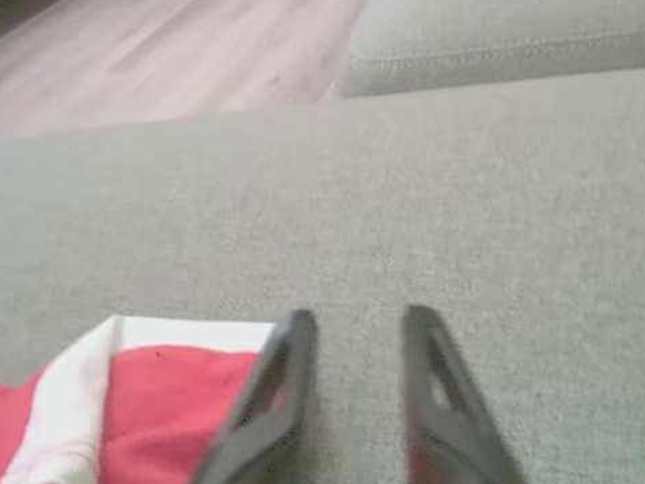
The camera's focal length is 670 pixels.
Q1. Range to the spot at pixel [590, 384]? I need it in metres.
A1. It's 0.197 metres away.

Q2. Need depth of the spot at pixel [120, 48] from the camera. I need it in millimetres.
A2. It's roughly 1997 millimetres from the lens.

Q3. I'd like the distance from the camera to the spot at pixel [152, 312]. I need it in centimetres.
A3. It's 27.8 centimetres away.

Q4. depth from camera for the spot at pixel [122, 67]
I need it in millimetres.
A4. It's 1847 millimetres away.

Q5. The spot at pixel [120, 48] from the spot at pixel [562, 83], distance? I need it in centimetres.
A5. I'd say 183.8 centimetres.

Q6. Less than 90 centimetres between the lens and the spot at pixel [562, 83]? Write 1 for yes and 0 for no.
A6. 1

